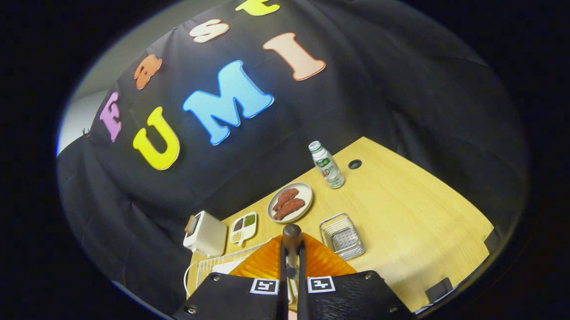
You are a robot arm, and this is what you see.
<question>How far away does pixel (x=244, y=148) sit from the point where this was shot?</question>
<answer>about 67.3 cm</answer>
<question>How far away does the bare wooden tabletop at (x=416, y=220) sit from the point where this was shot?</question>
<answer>about 24.0 cm</answer>
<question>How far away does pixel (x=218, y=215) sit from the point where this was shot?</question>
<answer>about 76.4 cm</answer>
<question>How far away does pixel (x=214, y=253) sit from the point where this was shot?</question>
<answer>about 47.9 cm</answer>
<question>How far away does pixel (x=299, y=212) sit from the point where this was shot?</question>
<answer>about 49.8 cm</answer>
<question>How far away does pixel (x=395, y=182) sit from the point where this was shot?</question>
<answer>about 37.6 cm</answer>
